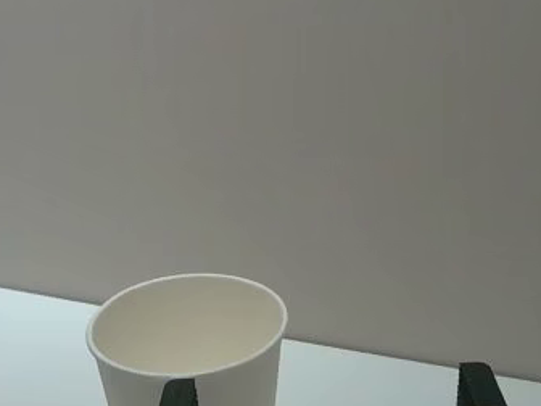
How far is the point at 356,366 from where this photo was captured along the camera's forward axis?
43.8 centimetres

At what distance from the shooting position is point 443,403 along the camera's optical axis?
1.305 feet

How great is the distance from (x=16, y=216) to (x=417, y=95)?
336 millimetres

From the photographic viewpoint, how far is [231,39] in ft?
1.319

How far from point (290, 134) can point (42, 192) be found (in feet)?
0.703

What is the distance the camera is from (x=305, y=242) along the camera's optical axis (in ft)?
1.436

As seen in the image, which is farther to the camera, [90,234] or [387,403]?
[90,234]

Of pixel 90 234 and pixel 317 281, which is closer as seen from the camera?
pixel 317 281

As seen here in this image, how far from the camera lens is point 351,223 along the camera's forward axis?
1.377 feet

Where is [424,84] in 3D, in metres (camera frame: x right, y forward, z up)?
(0.091, 0.369, 0.070)

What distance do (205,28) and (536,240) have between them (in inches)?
9.68

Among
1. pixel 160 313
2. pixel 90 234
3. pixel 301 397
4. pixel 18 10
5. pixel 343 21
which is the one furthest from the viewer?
pixel 90 234

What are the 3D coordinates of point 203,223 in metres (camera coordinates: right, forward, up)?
(-0.047, 0.462, -0.015)

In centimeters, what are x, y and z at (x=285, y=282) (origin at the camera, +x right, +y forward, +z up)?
(1.2, 45.6, -5.7)

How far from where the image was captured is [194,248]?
47.4 cm

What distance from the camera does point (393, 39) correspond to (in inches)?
14.40

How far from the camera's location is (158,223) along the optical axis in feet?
1.563

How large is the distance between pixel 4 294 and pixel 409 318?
334 millimetres

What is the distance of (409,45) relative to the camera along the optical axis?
363 millimetres

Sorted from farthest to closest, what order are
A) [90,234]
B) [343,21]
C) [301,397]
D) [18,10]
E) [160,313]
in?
[90,234] → [18,10] → [301,397] → [343,21] → [160,313]

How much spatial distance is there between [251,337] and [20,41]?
287 mm

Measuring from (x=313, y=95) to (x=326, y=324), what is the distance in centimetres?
16.7

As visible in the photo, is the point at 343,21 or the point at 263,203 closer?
the point at 343,21
